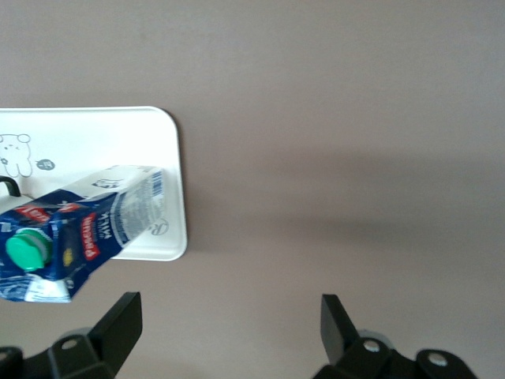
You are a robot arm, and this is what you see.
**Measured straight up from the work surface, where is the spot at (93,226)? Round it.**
Its height is 0.15 m.

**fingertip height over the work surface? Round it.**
The drop is 0.26 m.

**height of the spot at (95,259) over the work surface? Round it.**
Its height is 0.15 m.

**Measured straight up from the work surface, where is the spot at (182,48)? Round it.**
It's 0.00 m up.

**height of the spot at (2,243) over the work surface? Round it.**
It's 0.19 m up.

